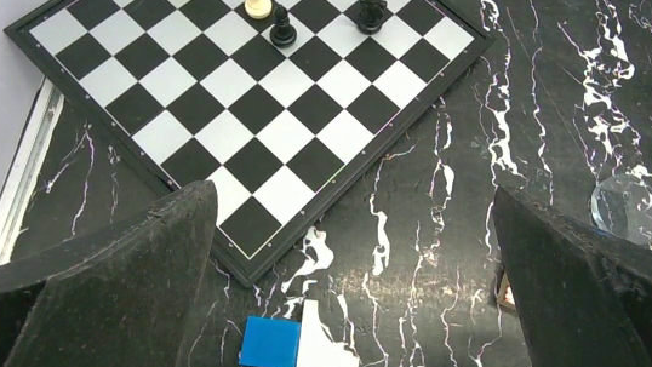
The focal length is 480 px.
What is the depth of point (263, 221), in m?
0.371
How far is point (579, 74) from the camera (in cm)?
47.3
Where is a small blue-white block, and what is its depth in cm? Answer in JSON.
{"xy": [270, 339], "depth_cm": 32.8}
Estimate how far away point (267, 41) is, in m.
0.431
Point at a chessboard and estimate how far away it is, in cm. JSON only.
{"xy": [184, 78], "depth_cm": 41.1}
